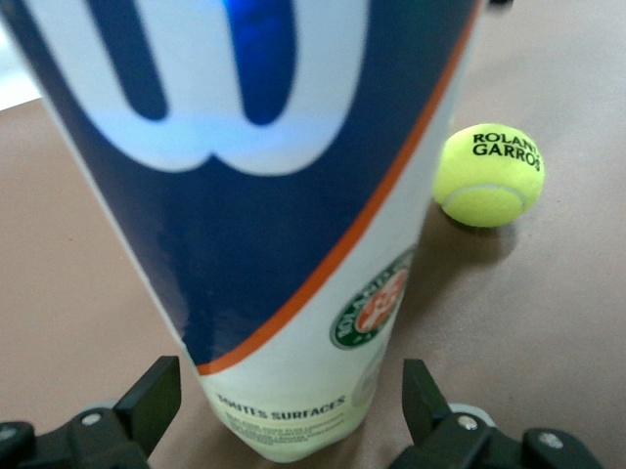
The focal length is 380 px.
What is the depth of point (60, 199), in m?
0.28
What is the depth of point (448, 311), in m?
0.22
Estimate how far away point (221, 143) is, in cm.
6.3
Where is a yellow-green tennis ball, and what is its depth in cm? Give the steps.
Location: (490, 176)
Endpoints: (477, 226), (503, 125)
Size in pixels = √((503 − 477)² + (226 − 125)²) = 104 px
Physical size ≈ 6.4 cm
Distance = focal length × physical size / size in pixels = 380 × 6.4 / 104 = 23.4 cm
